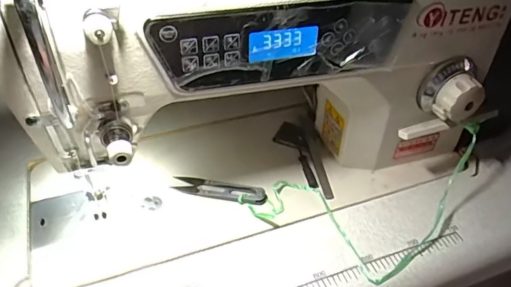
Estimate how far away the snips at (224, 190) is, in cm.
46.4
